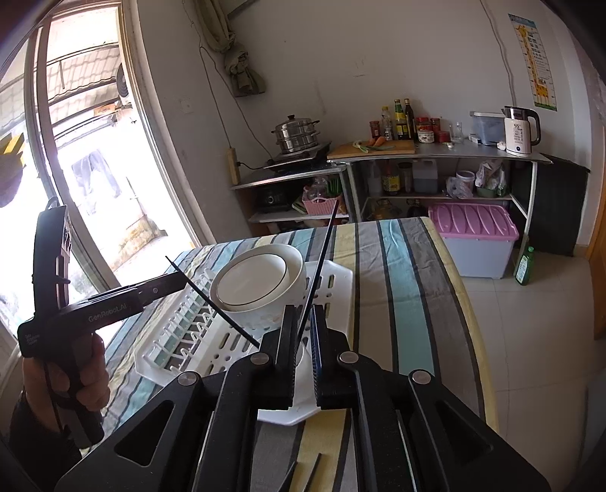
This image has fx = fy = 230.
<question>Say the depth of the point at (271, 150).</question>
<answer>Somewhere near 162.2 cm.</answer>
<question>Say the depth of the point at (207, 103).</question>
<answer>Somewhere near 110.9 cm.</answer>
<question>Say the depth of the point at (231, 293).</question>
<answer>Somewhere near 34.4 cm.</answer>
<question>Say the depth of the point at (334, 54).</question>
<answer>Somewhere near 105.0 cm.</answer>
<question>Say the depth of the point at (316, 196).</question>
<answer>Somewhere near 124.5 cm.</answer>
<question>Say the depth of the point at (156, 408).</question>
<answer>Somewhere near 4.6 cm.</answer>
